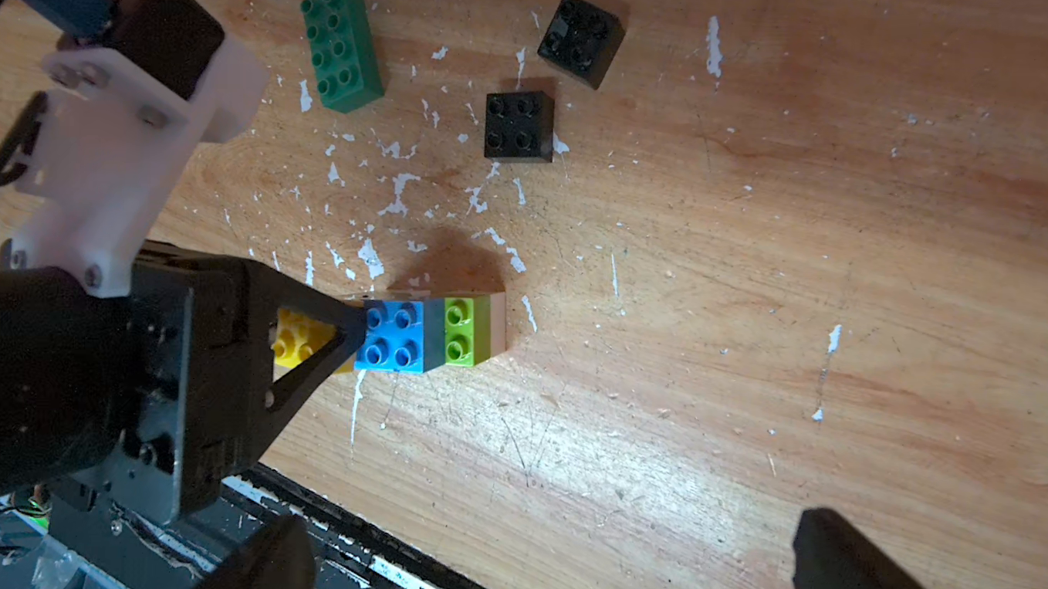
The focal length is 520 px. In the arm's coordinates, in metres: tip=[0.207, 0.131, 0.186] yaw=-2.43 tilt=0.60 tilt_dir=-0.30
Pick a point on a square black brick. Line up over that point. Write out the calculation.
Square black brick: at (518, 112)
Going straight down, the gripper lands at: (672, 365)
Gap right in the image ≈ -0.074 m
Gap up in the image ≈ 0.119 m
Image right, in the arm's axes = (cos(yaw), sin(yaw)) = (cos(-2.43), sin(-2.43)) = (-0.757, -0.653)
Image up, in the arm's axes = (-sin(yaw), cos(yaw)) = (0.653, -0.757)
Move = gap right · image right + gap up · image up = -0.074 · (-0.757, -0.653) + 0.119 · (0.653, -0.757) = (0.134, -0.042) m
New position = tip + move = (0.207, 0.131) + (0.134, -0.042) = (0.341, 0.089) m
Length of the move = √(0.134² + (-0.042)²) = 0.140 m
Lined up before the move (within 0.02 m)? 0.140 ≥ 0.02, so no
